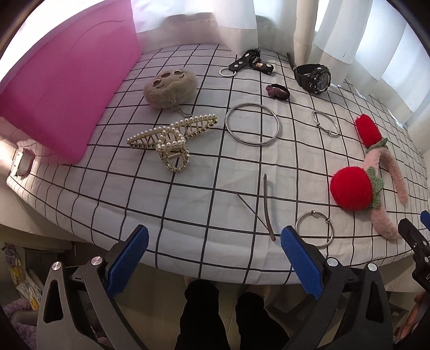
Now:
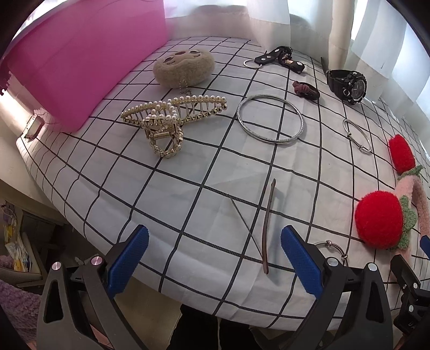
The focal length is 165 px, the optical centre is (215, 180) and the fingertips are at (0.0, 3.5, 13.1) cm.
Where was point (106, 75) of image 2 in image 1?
[94, 102]
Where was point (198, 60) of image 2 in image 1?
[184, 81]
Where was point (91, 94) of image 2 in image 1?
[85, 124]
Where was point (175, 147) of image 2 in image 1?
[185, 163]
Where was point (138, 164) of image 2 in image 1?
[155, 181]
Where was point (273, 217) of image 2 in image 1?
[269, 200]
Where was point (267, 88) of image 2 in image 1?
[245, 96]
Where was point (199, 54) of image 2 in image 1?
[183, 75]
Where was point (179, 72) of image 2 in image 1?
[170, 95]
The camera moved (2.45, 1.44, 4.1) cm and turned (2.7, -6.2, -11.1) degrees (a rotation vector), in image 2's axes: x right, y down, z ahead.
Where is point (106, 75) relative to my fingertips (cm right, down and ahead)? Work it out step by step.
Match in image 1: (94, 102)
Lens distortion: too large to triangulate
Depth ≈ 17.4 cm
Right of the camera ≈ -16.9 cm
Down from the camera ≈ -16.2 cm
From the fingertips = (right, down, depth) - fingertips = (-16.9, -16.2, 17.4) - (0.0, 3.5, 13.1) = (-16.9, -19.7, 4.3) cm
Between the fingers? no
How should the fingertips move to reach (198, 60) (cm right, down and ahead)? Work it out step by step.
Match in image 1: (184, 81)
Lens distortion: too large to triangulate
Depth ≈ 15.3 cm
Right of the camera ≈ -1.9 cm
Down from the camera ≈ -13.8 cm
From the fingertips = (right, down, depth) - fingertips = (-1.9, -13.8, 15.3) - (0.0, 3.5, 13.1) = (-1.9, -17.3, 2.2) cm
Between the fingers? no
